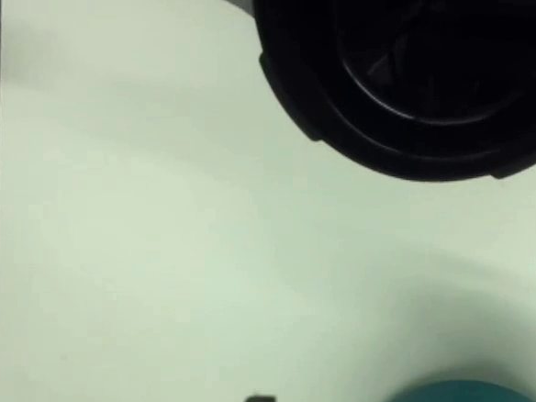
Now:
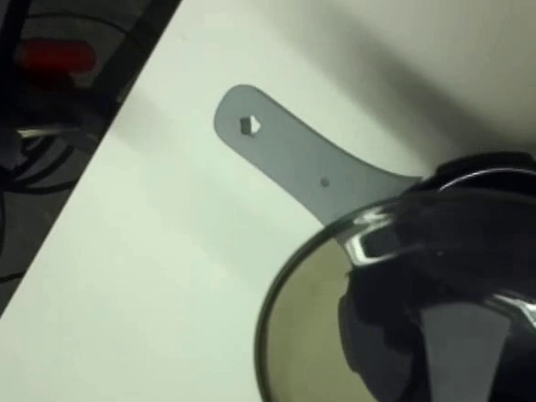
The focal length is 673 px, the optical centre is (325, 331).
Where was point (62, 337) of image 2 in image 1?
[59, 330]
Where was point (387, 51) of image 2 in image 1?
out of view
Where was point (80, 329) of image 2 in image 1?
[71, 313]
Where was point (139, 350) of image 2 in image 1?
[135, 305]
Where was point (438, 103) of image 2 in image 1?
out of view
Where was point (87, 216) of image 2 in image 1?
[23, 185]
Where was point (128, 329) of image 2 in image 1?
[116, 288]
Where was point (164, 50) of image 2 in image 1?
out of view
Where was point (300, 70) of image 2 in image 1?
out of view
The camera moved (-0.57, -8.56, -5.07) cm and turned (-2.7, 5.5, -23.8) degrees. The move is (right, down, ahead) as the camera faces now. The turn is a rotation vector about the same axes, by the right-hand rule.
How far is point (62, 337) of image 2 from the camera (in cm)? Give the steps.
In image 1: (59, 330)
Lens distortion: small
Corrected for the turn = (59, 330) rotated by (2.7, -5.5, 23.8) degrees = (13, 172)
Disparity in y = 172 − 337 = -165 px
Pixels from centre = 172 − 331 = -159 px
Depth = (focal length × move down − pixels from centre × move ahead) ÷ disparity = (673 × (-8.56) − (-159) × (-5.07)) ÷ (-165) = (-5760.88 − 806.13) ÷ (-165) = -6567.01 ÷ (-165) = 39.8 cm
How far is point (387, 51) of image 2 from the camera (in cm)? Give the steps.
In image 1: out of view, so can't triangulate
Estimated depth ≈ 30.0 cm
